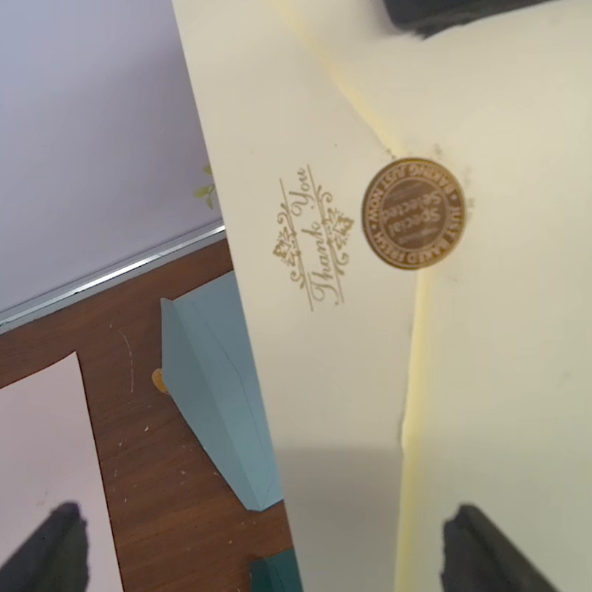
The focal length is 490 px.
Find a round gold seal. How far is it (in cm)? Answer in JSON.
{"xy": [413, 213], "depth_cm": 12.0}
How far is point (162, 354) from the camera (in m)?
0.47
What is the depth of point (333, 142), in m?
0.13
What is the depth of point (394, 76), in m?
0.12
